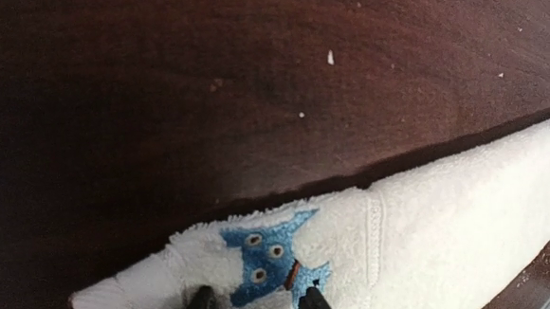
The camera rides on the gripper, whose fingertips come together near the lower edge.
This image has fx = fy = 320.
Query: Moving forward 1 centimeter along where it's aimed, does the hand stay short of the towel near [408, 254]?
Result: Yes.
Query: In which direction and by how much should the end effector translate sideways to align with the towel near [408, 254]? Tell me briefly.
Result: That's 6.1 centimeters right.
